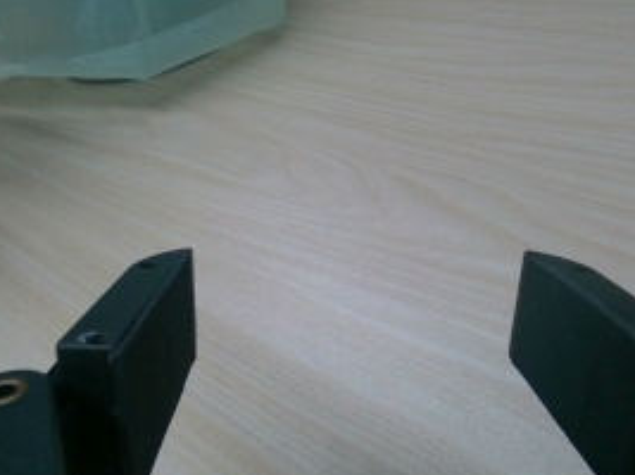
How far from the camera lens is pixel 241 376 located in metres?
0.162

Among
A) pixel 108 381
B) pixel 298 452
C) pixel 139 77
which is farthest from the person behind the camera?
pixel 139 77

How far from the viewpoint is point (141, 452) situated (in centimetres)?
7.2

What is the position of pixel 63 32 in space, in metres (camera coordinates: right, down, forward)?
(-0.148, -0.120, 0.296)

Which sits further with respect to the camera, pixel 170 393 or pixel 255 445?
pixel 255 445

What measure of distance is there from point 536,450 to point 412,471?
0.104 ft

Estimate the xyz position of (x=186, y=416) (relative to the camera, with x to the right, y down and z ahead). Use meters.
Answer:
(-0.040, 0.054, 0.155)

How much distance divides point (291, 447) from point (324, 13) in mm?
307

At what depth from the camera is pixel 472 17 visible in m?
0.315

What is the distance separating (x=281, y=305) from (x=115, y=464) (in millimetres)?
113

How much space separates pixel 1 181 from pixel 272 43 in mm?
184

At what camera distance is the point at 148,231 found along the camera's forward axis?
0.222 m

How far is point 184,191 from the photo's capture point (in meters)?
0.239

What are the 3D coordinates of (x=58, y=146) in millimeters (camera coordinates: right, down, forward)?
(-148, -52, 292)

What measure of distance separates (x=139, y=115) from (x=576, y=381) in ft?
0.918

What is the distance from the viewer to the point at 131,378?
69mm

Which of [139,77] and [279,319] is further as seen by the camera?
[139,77]

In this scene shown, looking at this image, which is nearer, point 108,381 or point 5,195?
point 108,381

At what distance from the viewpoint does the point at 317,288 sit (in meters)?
0.183

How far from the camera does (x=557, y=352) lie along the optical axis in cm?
8.6

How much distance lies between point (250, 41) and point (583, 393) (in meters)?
0.323

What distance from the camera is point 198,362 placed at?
168 mm

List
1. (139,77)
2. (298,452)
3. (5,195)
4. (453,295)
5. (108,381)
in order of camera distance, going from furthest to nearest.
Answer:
(139,77) > (5,195) > (453,295) > (298,452) > (108,381)
